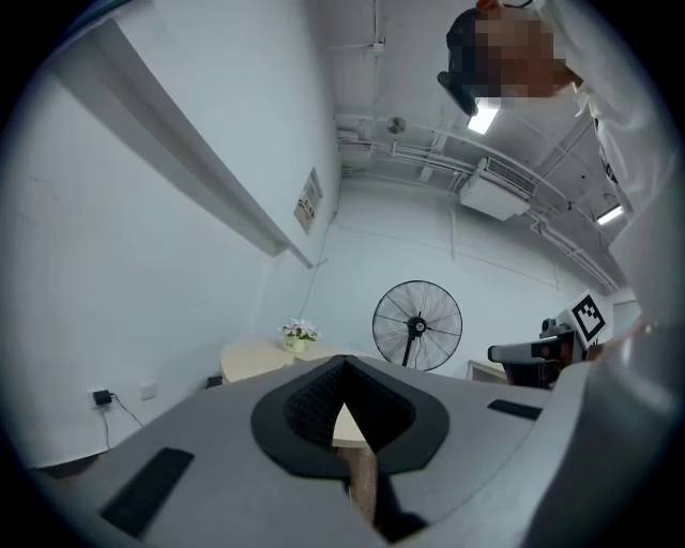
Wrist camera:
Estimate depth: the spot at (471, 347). 1.7 meters or so.
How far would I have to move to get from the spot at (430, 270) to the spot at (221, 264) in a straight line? ~2.3 meters
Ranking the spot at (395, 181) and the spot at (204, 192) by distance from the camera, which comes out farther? Looks like the spot at (395, 181).
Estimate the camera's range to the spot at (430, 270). It's about 2.0 meters away.
